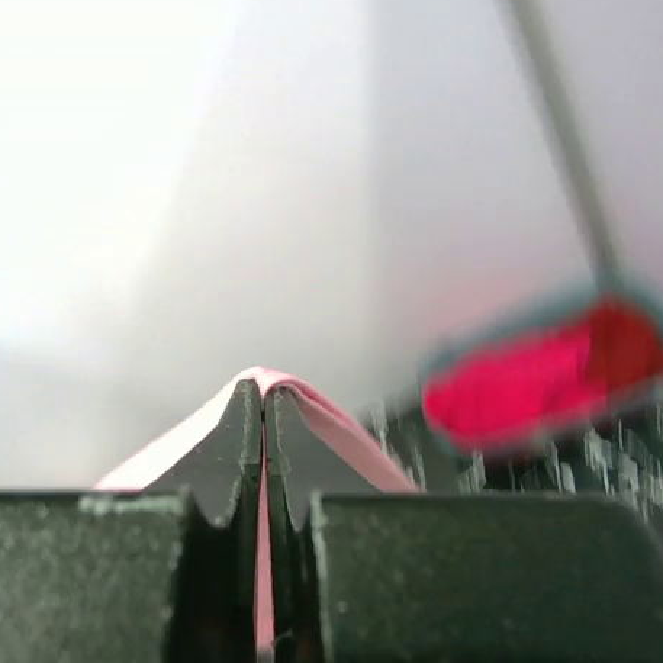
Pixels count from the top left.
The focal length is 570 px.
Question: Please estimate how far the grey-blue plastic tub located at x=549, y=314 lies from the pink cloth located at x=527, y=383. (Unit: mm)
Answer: 158 millimetres.

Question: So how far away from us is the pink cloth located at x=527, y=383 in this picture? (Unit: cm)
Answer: 78.8 centimetres.

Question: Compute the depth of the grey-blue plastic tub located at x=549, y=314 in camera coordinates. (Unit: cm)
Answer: 88.4 centimetres.

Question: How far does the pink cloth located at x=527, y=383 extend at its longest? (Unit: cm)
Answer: 22.2 centimetres.

